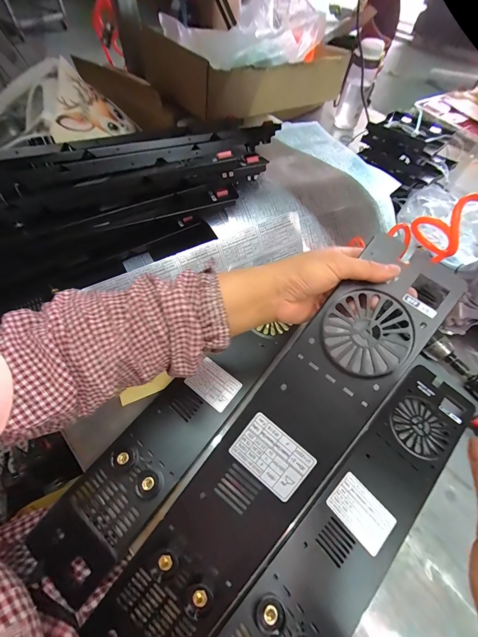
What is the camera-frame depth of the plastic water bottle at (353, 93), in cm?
79.8
